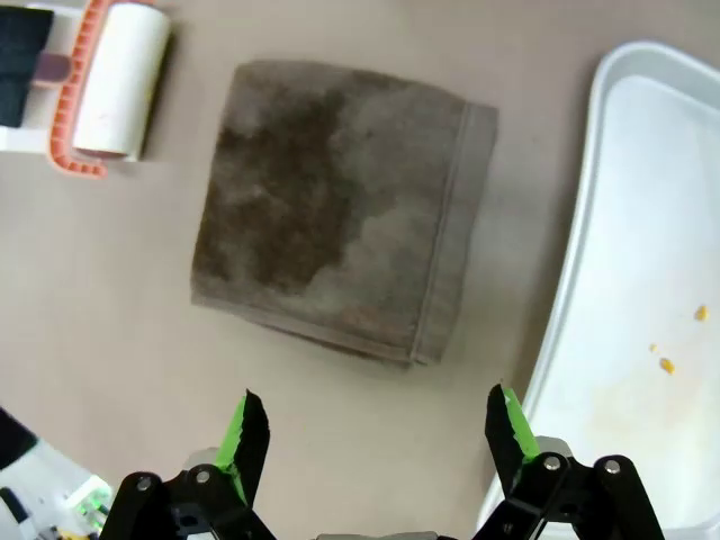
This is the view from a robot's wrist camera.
The real-world distance between the spot at pixel (483, 199) and the spot at pixel (173, 232) is approximately 0.210 m.
The z-distance from the camera to the spot at pixel (396, 380) is 0.256 m.
Out of the spot at pixel (483, 199) and the spot at pixel (173, 232), closest to the camera is the spot at pixel (483, 199).
The spot at pixel (361, 302) has a depth from the camera of 0.239 m.
The distance between the lens and the spot at pixel (261, 197) is 0.244 m.
In camera coordinates, the spot at pixel (611, 89) has a depth of 0.196 m.
The scene depth at the spot at pixel (433, 304) is 0.230 m.
